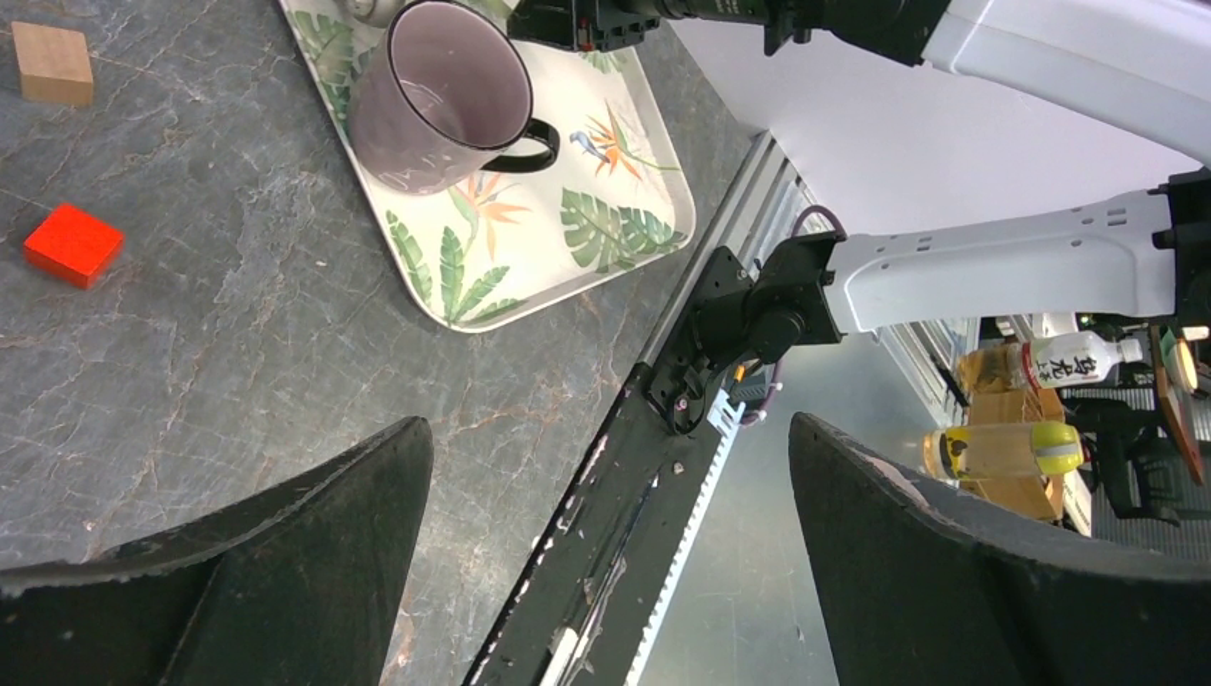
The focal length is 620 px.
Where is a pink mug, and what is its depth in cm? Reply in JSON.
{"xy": [443, 92], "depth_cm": 40.6}
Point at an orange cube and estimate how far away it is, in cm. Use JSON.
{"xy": [73, 246], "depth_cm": 27.0}
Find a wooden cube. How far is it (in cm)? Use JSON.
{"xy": [52, 49], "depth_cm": 27.8}
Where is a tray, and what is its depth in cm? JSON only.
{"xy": [501, 243], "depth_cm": 44.7}
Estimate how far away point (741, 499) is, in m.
0.58
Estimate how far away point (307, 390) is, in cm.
34.6
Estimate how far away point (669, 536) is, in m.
0.50
